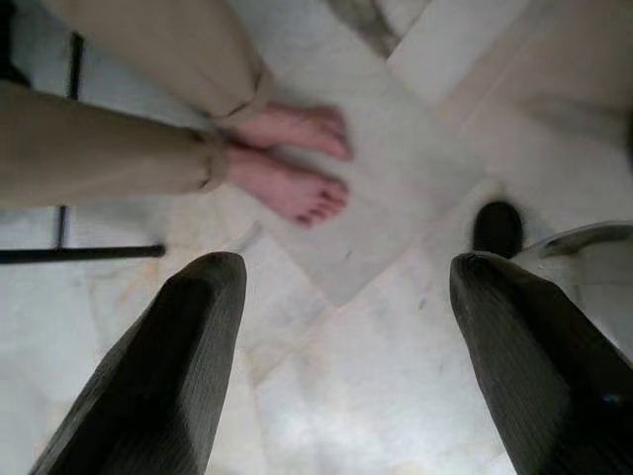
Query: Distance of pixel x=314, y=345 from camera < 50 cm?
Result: no
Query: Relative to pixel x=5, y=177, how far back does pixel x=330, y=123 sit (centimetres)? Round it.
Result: 30 cm behind.
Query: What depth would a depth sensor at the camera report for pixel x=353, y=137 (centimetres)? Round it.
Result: It's roughly 64 cm from the lens.
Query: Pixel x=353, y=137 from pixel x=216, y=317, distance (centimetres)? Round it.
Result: About 60 cm.
